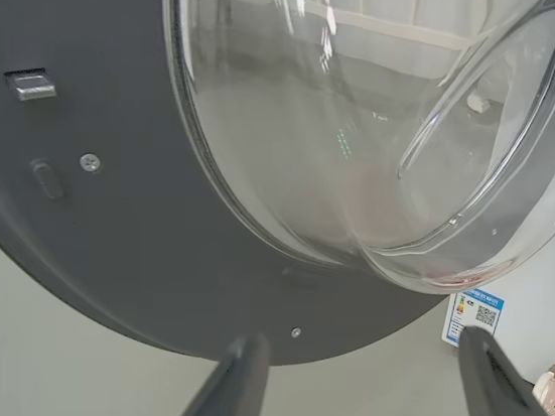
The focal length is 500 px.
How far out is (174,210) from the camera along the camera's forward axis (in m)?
0.228

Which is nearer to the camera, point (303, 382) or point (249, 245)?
point (249, 245)

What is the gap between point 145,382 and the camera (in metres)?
0.661

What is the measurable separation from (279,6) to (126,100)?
0.218ft

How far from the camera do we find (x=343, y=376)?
650mm

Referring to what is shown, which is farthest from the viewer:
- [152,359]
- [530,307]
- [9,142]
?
[152,359]

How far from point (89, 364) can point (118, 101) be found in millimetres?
578

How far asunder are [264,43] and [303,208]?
3.17 inches

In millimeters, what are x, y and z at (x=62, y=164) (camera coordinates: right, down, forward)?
(-76, -15, 198)

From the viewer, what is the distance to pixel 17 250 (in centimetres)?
21.0

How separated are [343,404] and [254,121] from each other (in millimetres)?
496

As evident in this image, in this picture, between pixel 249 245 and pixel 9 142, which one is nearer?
pixel 9 142

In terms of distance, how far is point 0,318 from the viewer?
0.760 m

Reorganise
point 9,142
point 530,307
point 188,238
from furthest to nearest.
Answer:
point 530,307 > point 188,238 > point 9,142

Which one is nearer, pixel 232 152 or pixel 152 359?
pixel 232 152

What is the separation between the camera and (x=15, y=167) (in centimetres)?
19.1

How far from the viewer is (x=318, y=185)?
24.0 cm

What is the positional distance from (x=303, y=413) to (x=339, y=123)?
0.480m

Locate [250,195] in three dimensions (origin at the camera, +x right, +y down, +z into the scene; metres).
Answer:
(-0.012, -0.005, 0.236)

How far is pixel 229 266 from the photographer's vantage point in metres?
0.253

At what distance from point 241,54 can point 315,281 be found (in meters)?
0.135

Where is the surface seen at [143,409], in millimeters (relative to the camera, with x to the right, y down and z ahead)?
(-162, 248, 625)

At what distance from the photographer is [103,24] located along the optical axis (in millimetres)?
188
